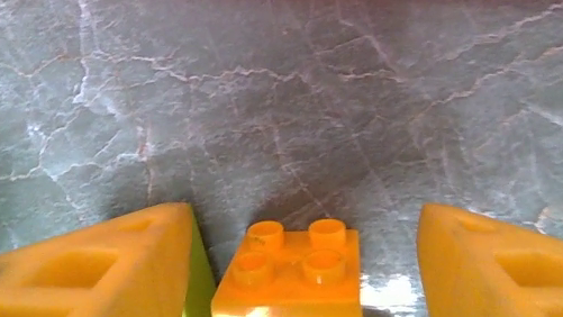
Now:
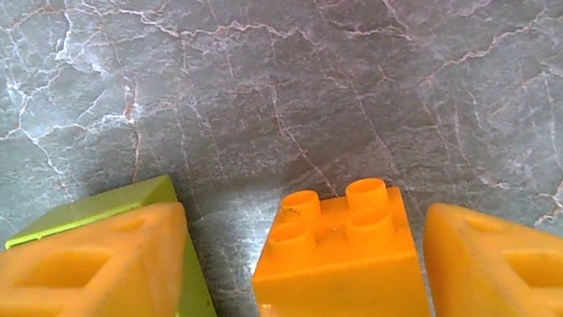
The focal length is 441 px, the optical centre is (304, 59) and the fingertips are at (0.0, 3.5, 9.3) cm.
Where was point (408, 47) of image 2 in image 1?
[398, 89]
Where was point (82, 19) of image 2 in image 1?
[98, 66]
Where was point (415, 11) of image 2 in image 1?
[404, 56]
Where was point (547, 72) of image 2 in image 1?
[527, 110]
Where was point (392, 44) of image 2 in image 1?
[384, 86]
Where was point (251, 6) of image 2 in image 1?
[253, 52]
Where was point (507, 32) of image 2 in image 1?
[489, 73]
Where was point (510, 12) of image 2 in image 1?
[491, 56]
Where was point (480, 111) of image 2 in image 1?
[466, 146]
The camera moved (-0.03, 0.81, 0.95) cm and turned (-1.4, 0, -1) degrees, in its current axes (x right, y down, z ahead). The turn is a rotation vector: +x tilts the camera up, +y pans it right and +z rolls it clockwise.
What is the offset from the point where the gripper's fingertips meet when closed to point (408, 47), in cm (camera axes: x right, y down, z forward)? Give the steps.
Match in image 1: (398, 89)
Lens distortion: small
With the camera's turn undone = (398, 89) rotated by (1.4, 0, 1) degrees = (397, 80)
Parallax in y = 80 − 47 = 33 px
Pixels from centre = 80 − 59 = 21 px
Depth = (focal length × move down − pixels from centre × move ahead) / parallax = (441 × 0.81 − 21 × 0.95) / 33 = (357.21 − 19.95) / 33 = 337.26 / 33 = 10.2 cm
Right of the camera = (x − centre x) × depth / focal length = (408 − 304) × 10.2 / 441 = 2.4 cm
Down from the camera = (y − centre y) × depth / focal length = (47 − 59) × 10.2 / 441 = -0.3 cm
Offset = (right, down, depth) − fingertips = (2.4, -0.3, 10.2) − (0.0, 3.5, 9.3) = (2.4, -3.8, 0.9) cm
Between the fingers? no
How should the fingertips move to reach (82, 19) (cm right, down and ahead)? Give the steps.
Match in image 1: (98, 66)
Lens distortion: small
With the camera's turn undone = (98, 66) rotated by (1.4, 0, 1) degrees = (98, 52)
Parallax in y = 52 − 19 = 33 px
Pixels from centre = 52 − 59 = -7 px
Depth = (focal length × move down − pixels from centre × move ahead) / parallax = (441 × 0.81 − (-7) × 0.95) / 33 = (357.21 − (-6.65)) / 33 = 363.86 / 33 = 11.0 cm
Right of the camera = (x − centre x) × depth / focal length = (82 − 304) × 11.0 / 441 = -5.5 cm
Down from the camera = (y − centre y) × depth / focal length = (19 − 59) × 11.0 / 441 = -1.0 cm
Offset = (right, down, depth) − fingertips = (-5.5, -1.0, 11.0) − (0.0, 3.5, 9.3) = (-5.5, -4.5, 1.7) cm
Between the fingers? no
